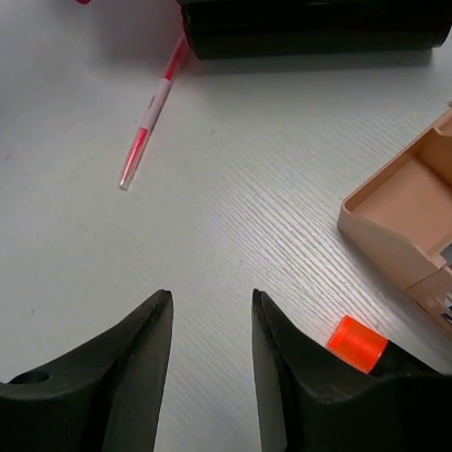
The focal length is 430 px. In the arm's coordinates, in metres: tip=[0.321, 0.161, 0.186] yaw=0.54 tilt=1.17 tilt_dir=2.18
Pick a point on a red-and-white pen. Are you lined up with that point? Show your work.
Red-and-white pen: at (157, 103)
Going straight down, the gripper lands at: (257, 339)
Offset right in the image ≈ -0.083 m
Offset up in the image ≈ 0.197 m
Image right, in the arm's axes = (cos(yaw), sin(yaw)) = (cos(0.54), sin(0.54)) = (0.858, 0.514)
Image up, in the arm's axes = (-sin(yaw), cos(yaw)) = (-0.514, 0.858)
Move = offset right × image right + offset up × image up = -0.083 × (0.858, 0.514) + 0.197 × (-0.514, 0.858) = (-0.172, 0.126) m
Goal = tip + move = (0.321, 0.161) + (-0.172, 0.126) = (0.149, 0.287) m
Distance to move = √((-0.172)² + 0.126²) = 0.213 m
Lined up (within 0.02 m)? 0.213 ≥ 0.02, so no
